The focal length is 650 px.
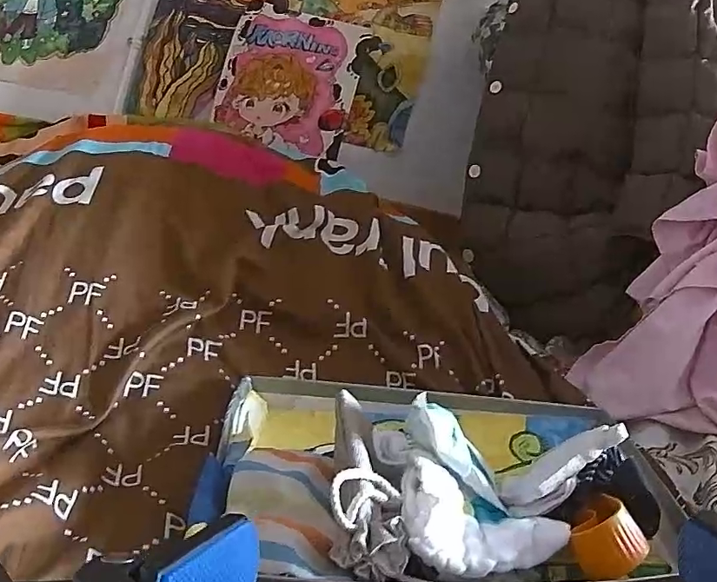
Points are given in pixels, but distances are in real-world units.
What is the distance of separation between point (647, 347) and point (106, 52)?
100.9 centimetres

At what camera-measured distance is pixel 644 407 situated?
0.598m

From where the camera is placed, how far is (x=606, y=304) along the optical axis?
817 millimetres

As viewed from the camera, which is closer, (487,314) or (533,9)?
(487,314)

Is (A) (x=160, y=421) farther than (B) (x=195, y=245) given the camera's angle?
No

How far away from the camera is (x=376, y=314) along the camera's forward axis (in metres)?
0.691

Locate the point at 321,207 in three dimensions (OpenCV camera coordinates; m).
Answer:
(-0.047, -0.102, 0.786)

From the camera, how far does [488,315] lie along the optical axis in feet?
2.416

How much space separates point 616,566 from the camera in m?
0.364

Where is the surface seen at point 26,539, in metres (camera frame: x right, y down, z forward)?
(-0.208, 0.141, 0.338)

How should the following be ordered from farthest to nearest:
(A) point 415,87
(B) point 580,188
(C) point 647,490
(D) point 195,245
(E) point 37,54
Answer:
(A) point 415,87 > (E) point 37,54 > (B) point 580,188 > (D) point 195,245 > (C) point 647,490

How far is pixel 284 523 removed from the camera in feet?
1.254

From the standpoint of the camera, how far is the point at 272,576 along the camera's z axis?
1.155 ft

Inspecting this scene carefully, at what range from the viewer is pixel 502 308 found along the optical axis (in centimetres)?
92.5

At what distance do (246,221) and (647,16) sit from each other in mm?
629

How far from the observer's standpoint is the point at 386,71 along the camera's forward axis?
1.200 metres

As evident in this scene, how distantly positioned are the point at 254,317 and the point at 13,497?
0.341 meters

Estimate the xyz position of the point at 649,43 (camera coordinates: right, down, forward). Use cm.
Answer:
(39.7, -36.5, 81.3)

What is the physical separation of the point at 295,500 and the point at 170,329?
25.4 cm

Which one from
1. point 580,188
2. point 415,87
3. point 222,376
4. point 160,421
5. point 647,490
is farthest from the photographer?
point 415,87

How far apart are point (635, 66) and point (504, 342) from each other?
18.14 inches

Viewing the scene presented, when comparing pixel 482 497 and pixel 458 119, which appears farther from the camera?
pixel 458 119

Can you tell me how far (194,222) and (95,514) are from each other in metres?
0.383
